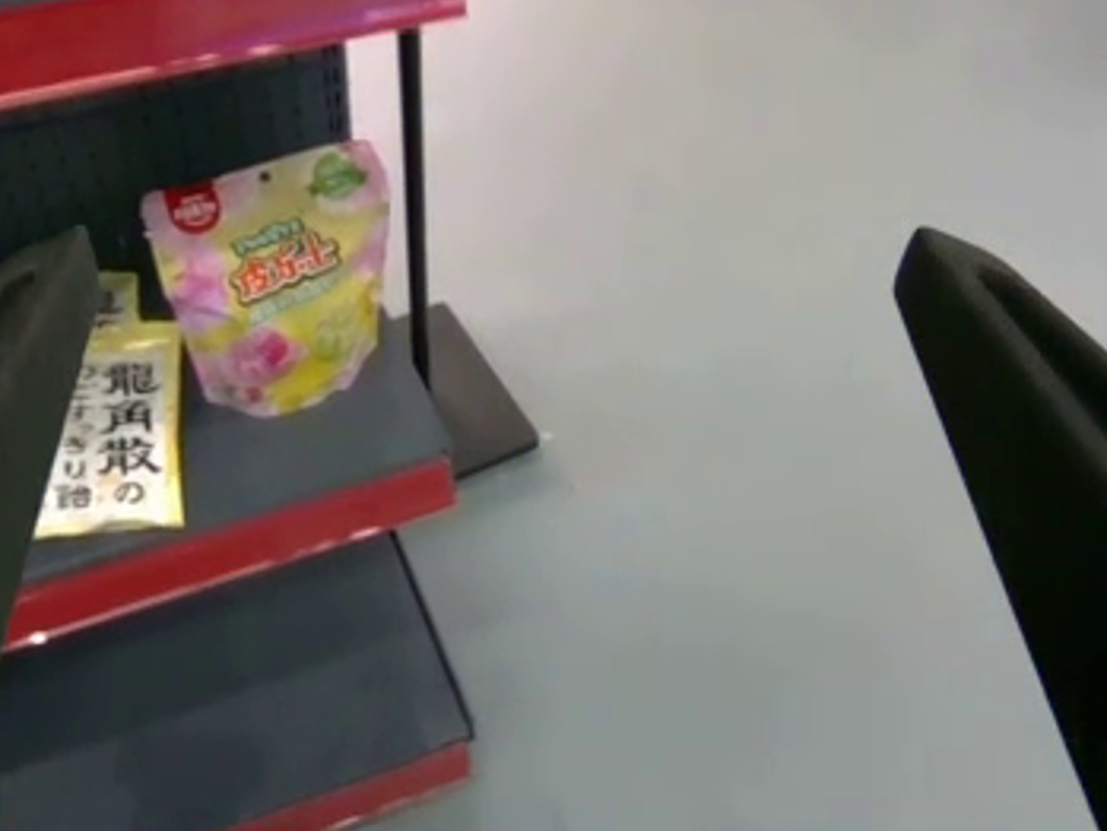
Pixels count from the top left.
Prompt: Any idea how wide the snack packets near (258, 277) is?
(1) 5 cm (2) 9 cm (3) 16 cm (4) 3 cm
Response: 3

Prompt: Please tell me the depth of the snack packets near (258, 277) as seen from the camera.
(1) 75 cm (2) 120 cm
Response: 1

